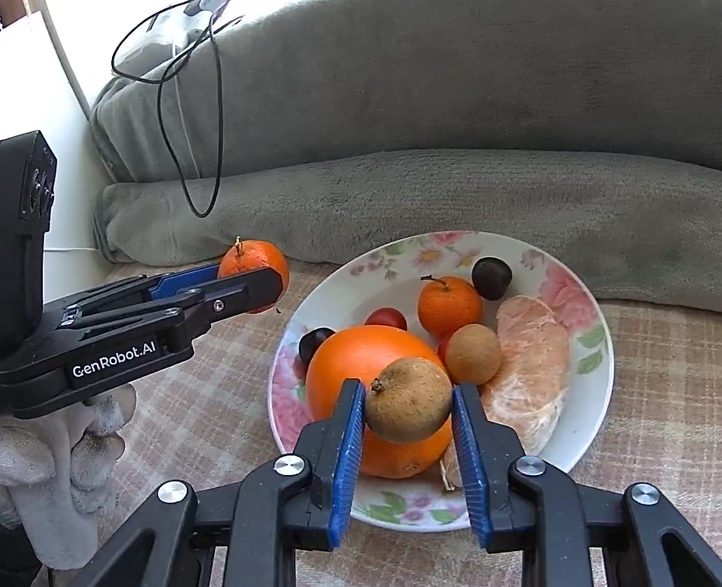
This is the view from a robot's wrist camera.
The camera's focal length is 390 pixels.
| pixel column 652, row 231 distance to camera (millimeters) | 177 |
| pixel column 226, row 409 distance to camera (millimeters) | 246 |
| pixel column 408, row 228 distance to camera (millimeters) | 252 |
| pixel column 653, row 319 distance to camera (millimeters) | 187 |
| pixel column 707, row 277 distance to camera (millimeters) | 159 |
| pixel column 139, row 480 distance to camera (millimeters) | 221 |
